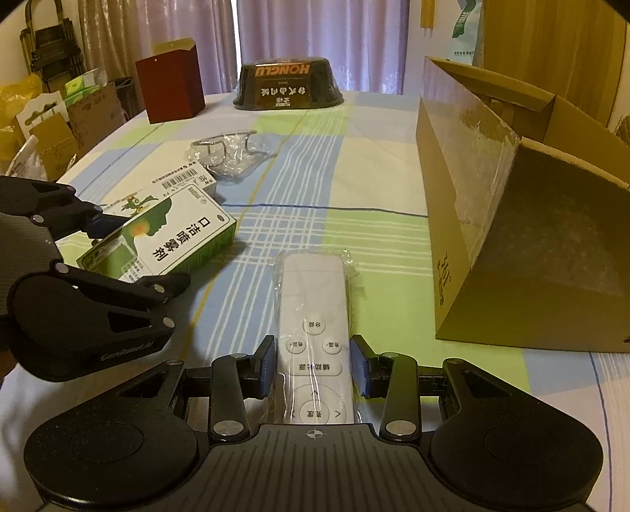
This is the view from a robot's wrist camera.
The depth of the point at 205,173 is 26.0 centimetres.
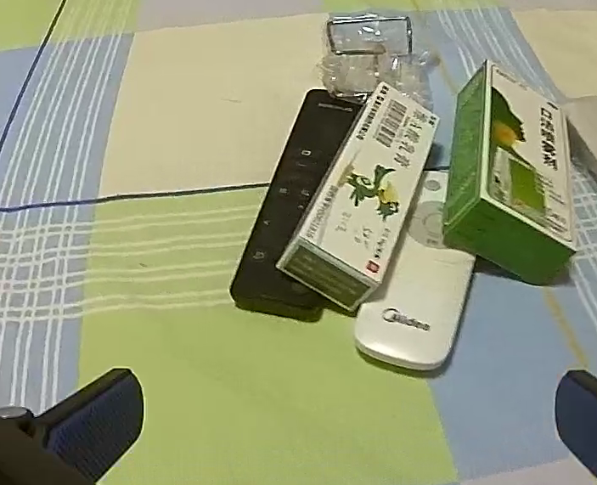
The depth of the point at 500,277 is 28.7 centimetres.
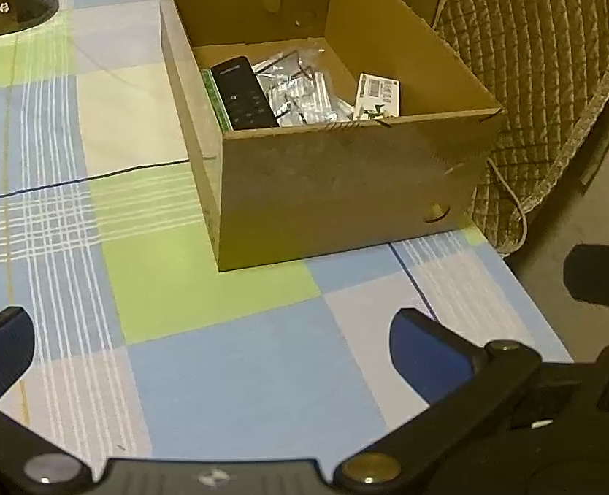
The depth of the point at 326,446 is 33.0 centimetres.
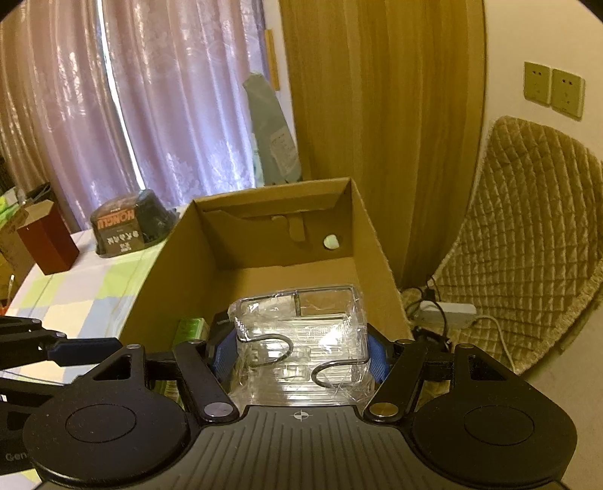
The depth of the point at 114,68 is 91.3 centimetres.
